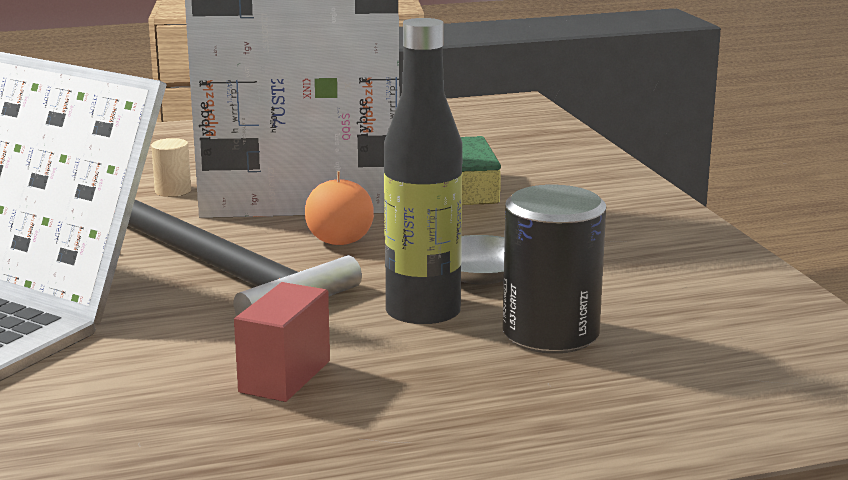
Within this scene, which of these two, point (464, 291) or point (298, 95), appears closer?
point (464, 291)

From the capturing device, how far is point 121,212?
1.04m

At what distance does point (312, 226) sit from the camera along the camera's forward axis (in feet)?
3.91

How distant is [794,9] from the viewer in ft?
18.95

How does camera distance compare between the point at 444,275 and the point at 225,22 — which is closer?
the point at 444,275

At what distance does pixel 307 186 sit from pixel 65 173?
0.866 feet

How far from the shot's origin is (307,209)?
1.20 meters

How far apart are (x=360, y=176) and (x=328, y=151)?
39 millimetres

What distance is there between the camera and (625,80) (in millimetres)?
2401

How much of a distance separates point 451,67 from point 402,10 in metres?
0.44

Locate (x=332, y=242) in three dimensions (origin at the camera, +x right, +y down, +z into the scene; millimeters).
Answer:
(-81, 2, 1196)

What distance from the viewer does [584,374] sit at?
0.98 meters

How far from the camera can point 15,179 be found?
1.10 metres

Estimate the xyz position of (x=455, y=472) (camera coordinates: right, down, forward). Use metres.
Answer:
(0.020, 0.146, 0.851)

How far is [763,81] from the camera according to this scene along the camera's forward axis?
15.292ft

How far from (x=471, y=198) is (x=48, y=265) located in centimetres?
42.1

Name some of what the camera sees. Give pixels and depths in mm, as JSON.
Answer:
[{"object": "can", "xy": [553, 268], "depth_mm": 978}, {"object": "hammer", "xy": [241, 258], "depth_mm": 1121}]
